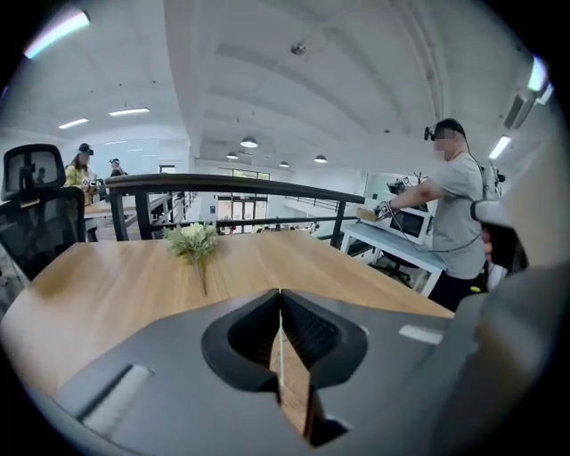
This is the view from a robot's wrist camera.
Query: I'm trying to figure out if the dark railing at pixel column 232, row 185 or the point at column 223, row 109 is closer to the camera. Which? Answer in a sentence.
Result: For the dark railing at pixel column 232, row 185 versus the point at column 223, row 109, closer to the camera is the dark railing at pixel column 232, row 185.
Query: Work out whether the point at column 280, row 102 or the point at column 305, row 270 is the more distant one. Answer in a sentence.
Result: Depth comparison of the point at column 280, row 102 and the point at column 305, row 270: the farther is the point at column 280, row 102.
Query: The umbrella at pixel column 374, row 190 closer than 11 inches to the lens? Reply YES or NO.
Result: I'd need a view that shows the umbrella, and this one doesn't.
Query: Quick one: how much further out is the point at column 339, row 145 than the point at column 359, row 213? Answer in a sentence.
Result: The distance from the camera to the point at column 339, row 145 exceeds that to the point at column 359, row 213 by 205 inches.
